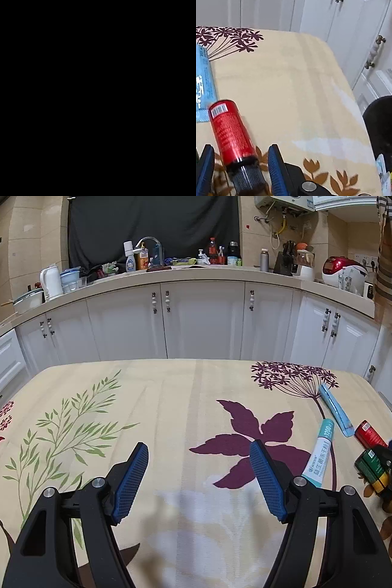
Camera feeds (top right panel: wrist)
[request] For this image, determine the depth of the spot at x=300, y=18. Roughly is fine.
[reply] 1.07 meters.
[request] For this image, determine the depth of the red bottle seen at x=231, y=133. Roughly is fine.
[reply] 0.12 meters.
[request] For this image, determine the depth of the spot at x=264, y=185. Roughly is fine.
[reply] 0.11 meters.
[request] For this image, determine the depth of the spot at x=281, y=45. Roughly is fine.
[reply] 0.25 meters.
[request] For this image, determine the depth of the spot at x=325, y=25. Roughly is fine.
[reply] 0.84 meters.
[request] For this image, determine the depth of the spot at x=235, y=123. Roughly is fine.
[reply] 0.13 meters.
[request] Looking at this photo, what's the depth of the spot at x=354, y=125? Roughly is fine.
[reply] 0.18 meters.
